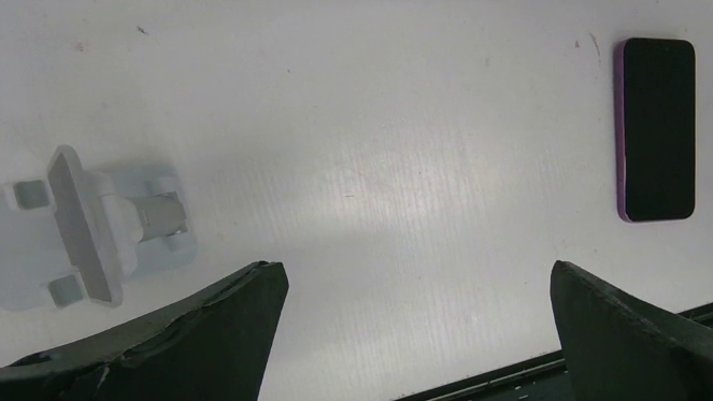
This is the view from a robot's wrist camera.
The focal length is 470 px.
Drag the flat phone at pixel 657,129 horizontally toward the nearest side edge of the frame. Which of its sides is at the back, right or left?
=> left
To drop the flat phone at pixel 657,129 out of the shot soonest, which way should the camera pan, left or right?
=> left
